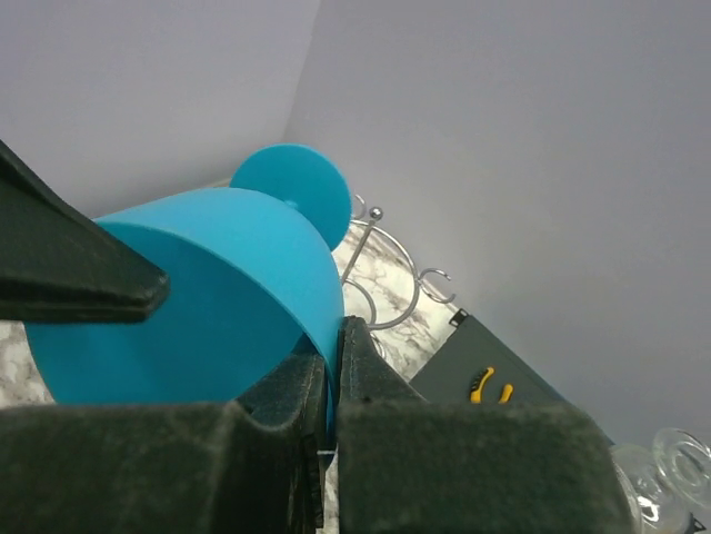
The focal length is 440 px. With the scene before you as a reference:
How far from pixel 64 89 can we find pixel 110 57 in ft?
0.222

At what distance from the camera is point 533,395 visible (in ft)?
2.247

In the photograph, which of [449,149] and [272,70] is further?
[272,70]

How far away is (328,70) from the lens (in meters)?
0.778

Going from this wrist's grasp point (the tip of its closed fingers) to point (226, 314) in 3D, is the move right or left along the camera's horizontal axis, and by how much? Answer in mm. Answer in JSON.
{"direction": "left", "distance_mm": 45}

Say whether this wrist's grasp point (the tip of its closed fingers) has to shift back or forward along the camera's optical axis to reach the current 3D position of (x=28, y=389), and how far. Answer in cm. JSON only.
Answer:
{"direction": "forward", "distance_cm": 33.6}

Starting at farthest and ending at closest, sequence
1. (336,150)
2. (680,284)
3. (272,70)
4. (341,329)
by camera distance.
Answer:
(336,150), (272,70), (680,284), (341,329)

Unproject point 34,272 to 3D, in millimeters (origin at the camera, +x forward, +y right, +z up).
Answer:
(73, -55, 0)

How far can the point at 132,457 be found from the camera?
31mm

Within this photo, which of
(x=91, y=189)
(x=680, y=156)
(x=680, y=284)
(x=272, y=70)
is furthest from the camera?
(x=272, y=70)

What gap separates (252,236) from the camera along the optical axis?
0.126 metres

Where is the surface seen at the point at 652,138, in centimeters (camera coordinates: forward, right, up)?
(52.4, 35.8, 16.0)

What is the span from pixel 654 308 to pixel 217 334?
0.637 meters

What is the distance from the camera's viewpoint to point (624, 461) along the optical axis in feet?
1.087

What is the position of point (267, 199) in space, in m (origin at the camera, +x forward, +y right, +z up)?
(0.162, -0.034, 0.026)

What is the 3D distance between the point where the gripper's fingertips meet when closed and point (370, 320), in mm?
579

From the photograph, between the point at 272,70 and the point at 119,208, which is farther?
the point at 272,70

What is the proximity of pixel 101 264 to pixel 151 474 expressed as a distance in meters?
0.066

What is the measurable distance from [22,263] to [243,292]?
0.096 metres

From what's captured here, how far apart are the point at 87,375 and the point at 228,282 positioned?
55 mm

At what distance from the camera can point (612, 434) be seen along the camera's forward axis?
2.353 ft

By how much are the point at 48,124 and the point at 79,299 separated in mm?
597

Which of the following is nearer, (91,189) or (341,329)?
(341,329)

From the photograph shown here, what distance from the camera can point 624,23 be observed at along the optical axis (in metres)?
0.497

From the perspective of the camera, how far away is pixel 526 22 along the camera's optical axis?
0.557 meters

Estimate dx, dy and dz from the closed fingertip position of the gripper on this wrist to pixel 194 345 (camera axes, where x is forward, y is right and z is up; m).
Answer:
(0.015, -0.056, -0.009)

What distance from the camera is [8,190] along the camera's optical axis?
0.084 meters
